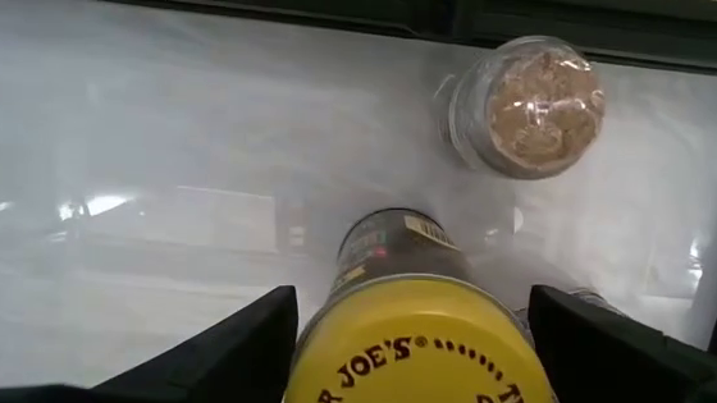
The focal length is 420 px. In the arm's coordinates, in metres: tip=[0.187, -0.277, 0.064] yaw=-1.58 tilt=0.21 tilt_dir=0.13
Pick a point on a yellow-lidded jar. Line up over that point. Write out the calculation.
Yellow-lidded jar: pixel (412, 375)
Where the gripper would land: (418, 301)
Offset right in the picture ≈ -0.003 m
Offset up in the picture ≈ -0.001 m
Picture right, in the arm's axes = (cos(yaw), sin(yaw)) = (cos(-1.58), sin(-1.58)) = (-0.009, -1.000)
Picture up, in the arm's axes = (-sin(yaw), cos(yaw)) = (1.000, -0.009)
Move = offset right * picture right + offset up * picture up = -0.003 * (-0.009, -1.000) + (-0.001) * (1.000, -0.009) = (-0.001, 0.003) m
New position = tip + move = (0.187, -0.277) + (-0.001, 0.003) = (0.186, -0.274) m
Length of the move = sqrt((-0.001)^2 + 0.003^2) = 0.003 m
Already lined up (within 0.02 m)? 0.003 < 0.02, so yes
